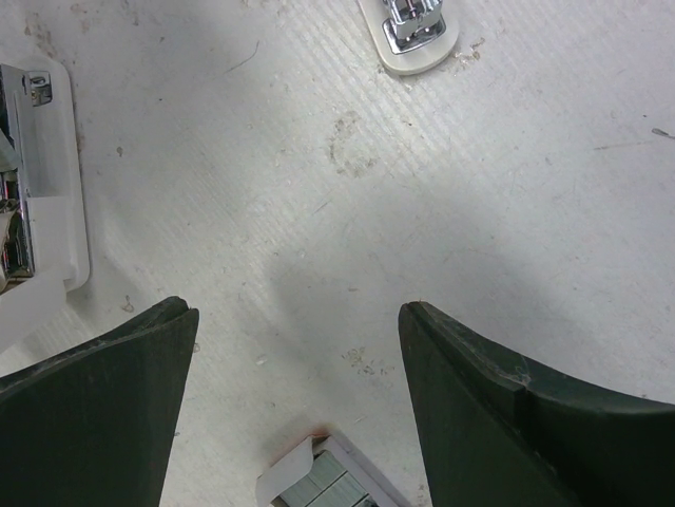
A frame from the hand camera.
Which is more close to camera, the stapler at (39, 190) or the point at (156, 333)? Going with the point at (156, 333).
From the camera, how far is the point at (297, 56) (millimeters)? It's about 182 mm away.
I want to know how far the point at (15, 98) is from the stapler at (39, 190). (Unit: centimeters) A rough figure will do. About 4 cm.
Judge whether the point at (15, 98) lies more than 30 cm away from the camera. no
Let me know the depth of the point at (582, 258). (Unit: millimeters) Roughly 176 mm from the viewpoint.
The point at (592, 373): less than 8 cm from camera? no
